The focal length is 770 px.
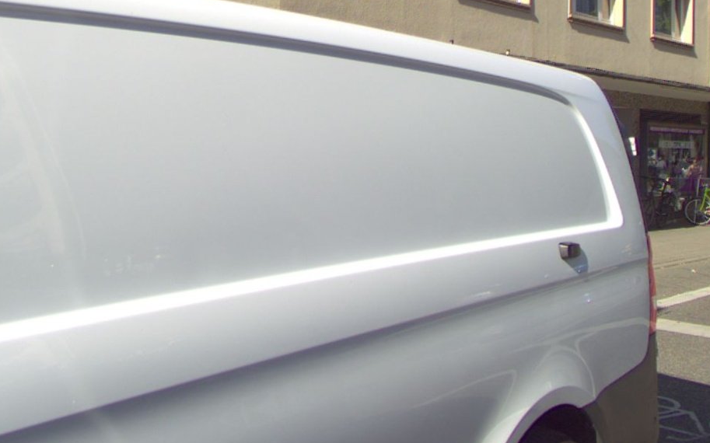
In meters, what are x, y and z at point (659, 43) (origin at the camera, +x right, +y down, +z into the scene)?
(6.82, -3.94, 18.23)

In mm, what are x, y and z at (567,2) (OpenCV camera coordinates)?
(4044, -4099, 15224)

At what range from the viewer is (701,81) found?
2000cm

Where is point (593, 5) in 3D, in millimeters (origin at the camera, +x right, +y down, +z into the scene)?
(4975, -4438, 16729)

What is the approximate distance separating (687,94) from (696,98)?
539mm

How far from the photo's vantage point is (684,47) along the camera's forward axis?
63.1 ft

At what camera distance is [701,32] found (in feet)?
65.0

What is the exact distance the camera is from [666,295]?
30.4ft

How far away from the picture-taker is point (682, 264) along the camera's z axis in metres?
12.1

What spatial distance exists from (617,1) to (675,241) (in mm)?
5359

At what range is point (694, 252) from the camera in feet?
44.6

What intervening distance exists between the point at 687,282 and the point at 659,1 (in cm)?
1048

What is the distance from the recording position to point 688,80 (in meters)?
16.5

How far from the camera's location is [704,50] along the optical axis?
20.1m

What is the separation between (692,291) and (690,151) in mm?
13837

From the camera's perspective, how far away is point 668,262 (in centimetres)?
1237
